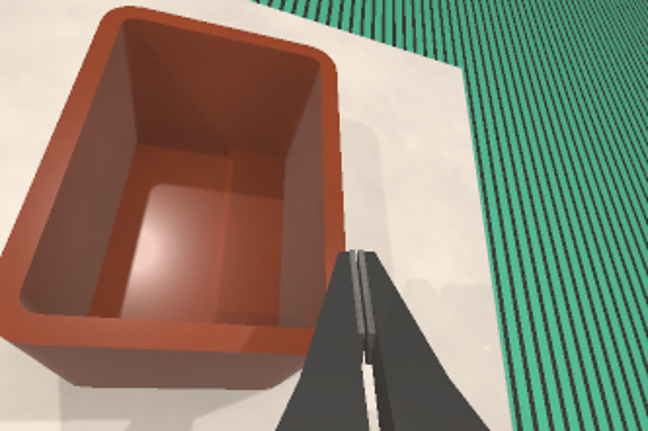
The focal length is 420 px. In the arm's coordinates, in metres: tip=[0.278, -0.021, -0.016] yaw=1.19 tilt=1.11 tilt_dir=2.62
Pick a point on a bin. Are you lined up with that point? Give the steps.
Bin: at (178, 211)
Where the gripper would land, going straight down: (329, 292)
Gap right in the picture ≈ -0.058 m
Gap up in the picture ≈ 0.063 m
Picture right, in the arm's axes = (cos(yaw), sin(yaw)) = (cos(1.19), sin(1.19)) = (0.372, 0.928)
Picture up, in the arm's axes = (-sin(yaw), cos(yaw)) = (-0.928, 0.372)
Move = gap right · picture right + gap up · picture up = -0.058 · (0.372, 0.928) + 0.063 · (-0.928, 0.372) = (-0.080, -0.030) m
New position = tip + move = (0.278, -0.021) + (-0.080, -0.030) = (0.198, -0.051) m
Distance to move = √((-0.080)² + (-0.030)²) = 0.085 m
Lined up (within 0.02 m)? 0.085 ≥ 0.02, so no
